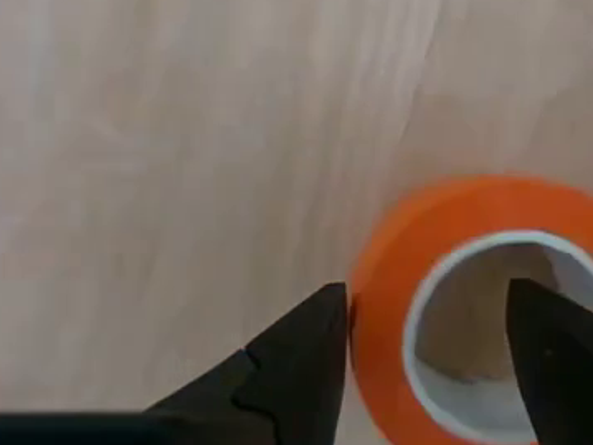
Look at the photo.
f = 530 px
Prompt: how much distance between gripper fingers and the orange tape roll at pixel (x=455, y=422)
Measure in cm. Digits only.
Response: 2.4

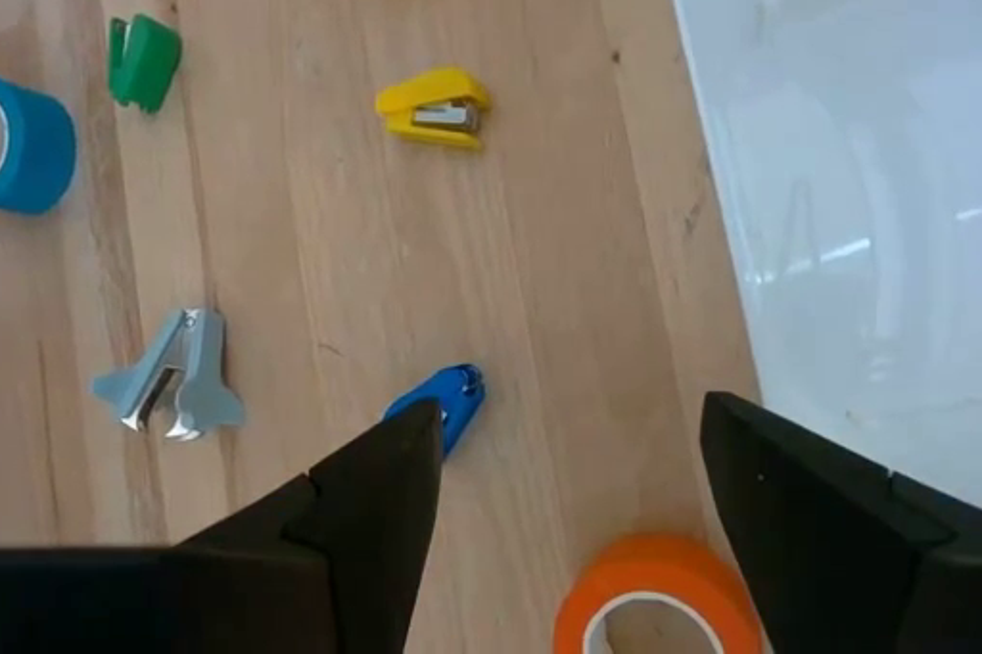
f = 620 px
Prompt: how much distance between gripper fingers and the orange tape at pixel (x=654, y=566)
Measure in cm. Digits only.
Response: 9.7

